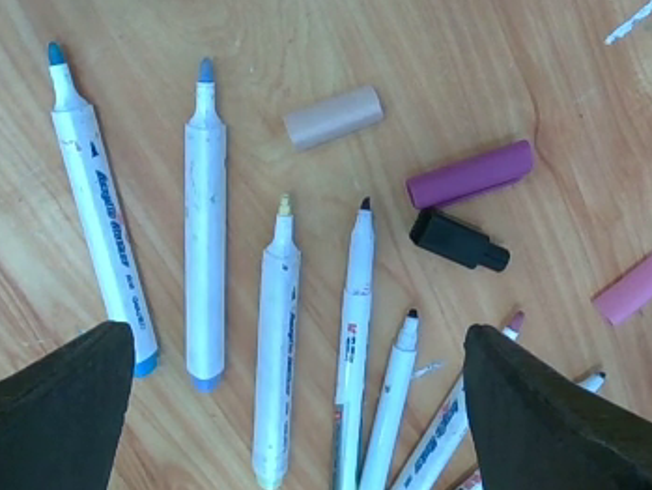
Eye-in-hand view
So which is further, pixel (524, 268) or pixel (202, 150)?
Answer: pixel (524, 268)
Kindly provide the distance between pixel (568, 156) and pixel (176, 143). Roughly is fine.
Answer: 133 mm
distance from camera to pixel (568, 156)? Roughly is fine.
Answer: 252 mm
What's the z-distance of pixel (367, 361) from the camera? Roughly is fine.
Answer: 267 mm
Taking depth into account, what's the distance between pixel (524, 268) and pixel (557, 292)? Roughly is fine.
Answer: 17 mm
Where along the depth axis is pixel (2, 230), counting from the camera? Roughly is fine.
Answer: 237 mm
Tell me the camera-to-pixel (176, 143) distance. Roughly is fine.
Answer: 235 mm
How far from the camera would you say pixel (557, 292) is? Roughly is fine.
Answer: 268 mm
